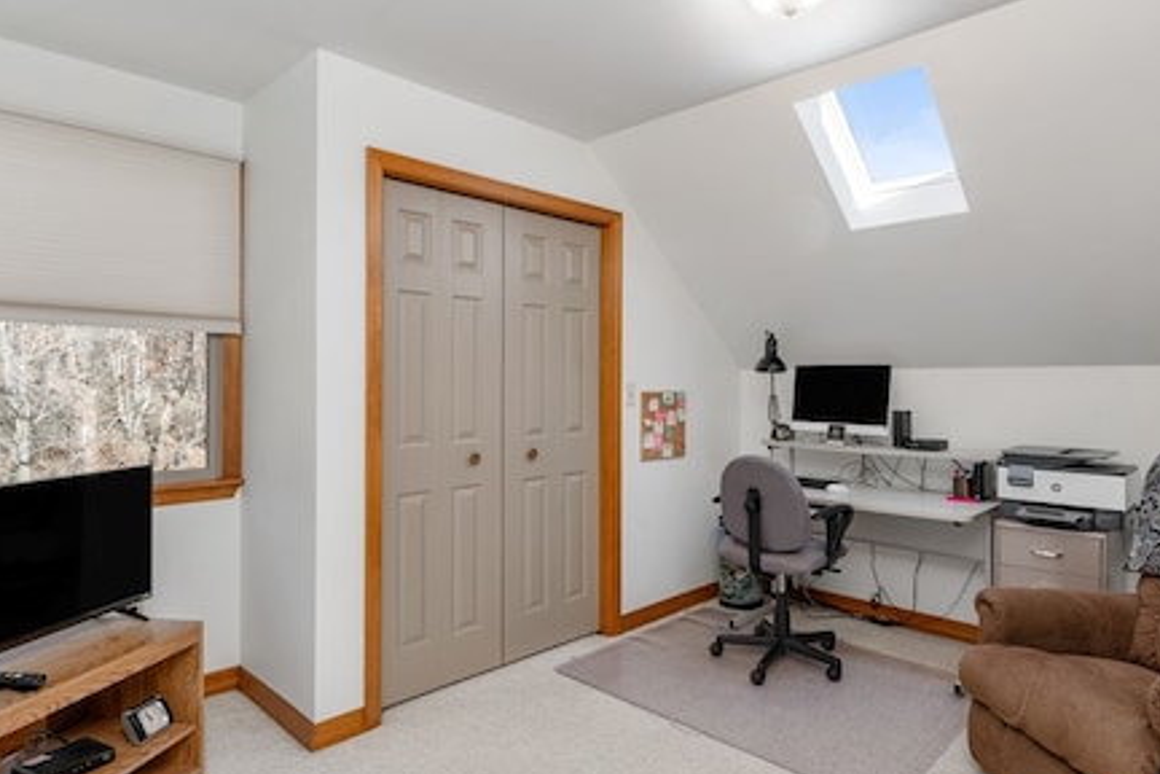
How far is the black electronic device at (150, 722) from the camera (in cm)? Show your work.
Edge pixels: (123, 732), (170, 706)
Physical span ≈ 16.8 cm
Span in pixels = √((170 - 123)² + (732 - 706)²) = 54 px
Focal length ≈ 730 px
Depth = focal length · physical span / span in pixels = 730 · 16.8 / 54 = 227.1 cm
